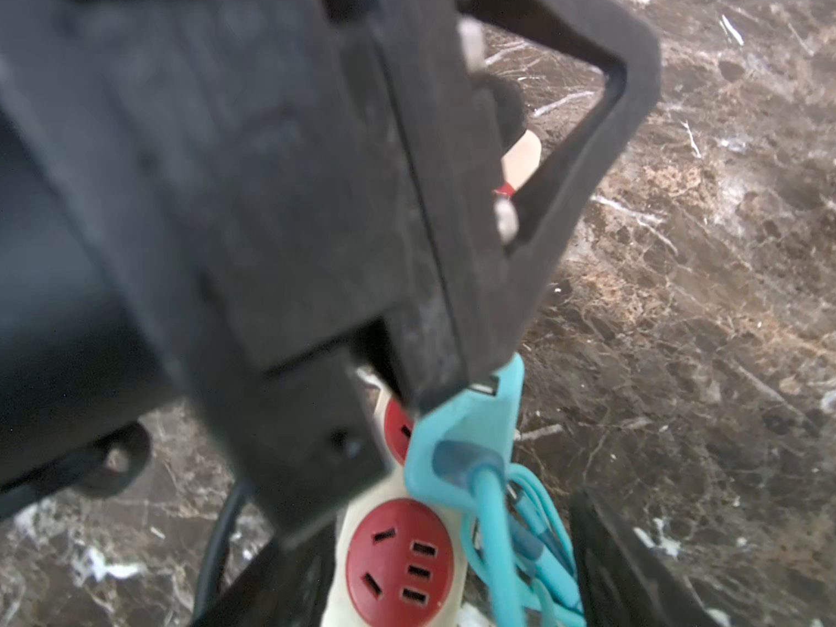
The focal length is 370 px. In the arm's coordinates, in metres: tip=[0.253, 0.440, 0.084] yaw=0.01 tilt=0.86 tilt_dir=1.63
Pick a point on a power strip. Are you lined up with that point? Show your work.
Power strip: at (402, 556)
Going straight down, the gripper lands at: (463, 487)
Offset right in the picture: about -0.020 m
Offset up in the picture: about -0.018 m
Picture right, in the arm's axes = (cos(yaw), sin(yaw)) = (cos(0.01), sin(0.01)) = (1.000, 0.010)
Picture up, in the arm's axes = (-sin(yaw), cos(yaw)) = (-0.010, 1.000)
Move = offset right * picture right + offset up * picture up = -0.020 * (1.000, 0.010) + (-0.018) * (-0.010, 1.000) = (-0.020, -0.018) m
Target = tip + move = (0.253, 0.440) + (-0.020, -0.018) = (0.233, 0.422) m
Distance to move = sqrt((-0.020)^2 + (-0.018)^2) = 0.027 m
Lined up (within 0.02 m)? 0.027 >= 0.02, so no
